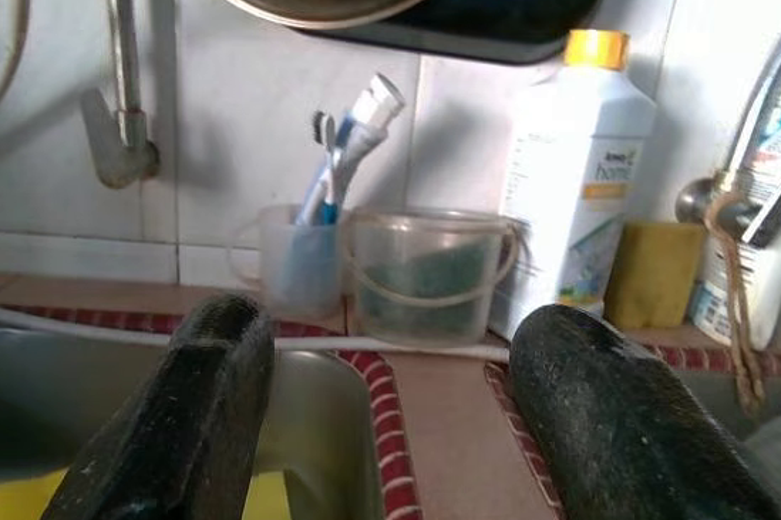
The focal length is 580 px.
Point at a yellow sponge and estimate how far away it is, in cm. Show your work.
Position in the image: (655, 269)
Opposite edges: (638, 327), (667, 223)
Size in the image = √((667 - 638)² + (327 - 223)²) = 108 px
Actual size ≈ 9.2 cm
Distance = focal length × actual size / size in the image = 580 × 9.2 / 108 = 49.4 cm
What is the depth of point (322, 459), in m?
0.445
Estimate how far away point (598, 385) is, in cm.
7.6
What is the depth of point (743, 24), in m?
0.450
